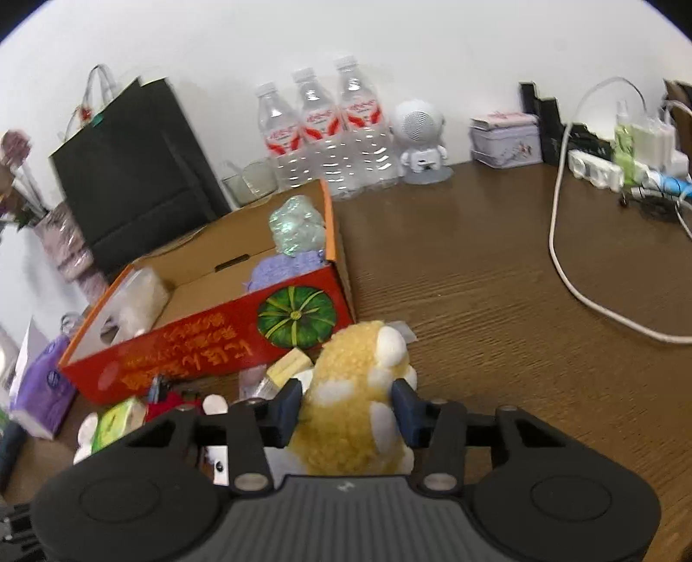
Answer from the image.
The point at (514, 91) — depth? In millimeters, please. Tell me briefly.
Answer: The camera is 409 millimetres from the point at (514, 91).
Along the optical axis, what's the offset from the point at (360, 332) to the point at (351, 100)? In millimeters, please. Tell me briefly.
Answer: I'd say 258 millimetres.
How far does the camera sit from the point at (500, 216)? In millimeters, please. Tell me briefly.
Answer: It's roughly 323 millimetres from the lens.
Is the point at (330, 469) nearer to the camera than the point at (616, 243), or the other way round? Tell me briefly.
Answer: The point at (330, 469) is nearer the lens.
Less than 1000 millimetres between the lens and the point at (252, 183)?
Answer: Yes.
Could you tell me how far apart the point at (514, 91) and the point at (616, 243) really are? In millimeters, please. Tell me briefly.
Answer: Around 367 millimetres, point to point.
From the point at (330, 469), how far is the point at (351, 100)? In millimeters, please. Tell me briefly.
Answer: About 462 millimetres.
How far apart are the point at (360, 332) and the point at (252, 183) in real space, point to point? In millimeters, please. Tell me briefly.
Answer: Somewhere around 427 millimetres.
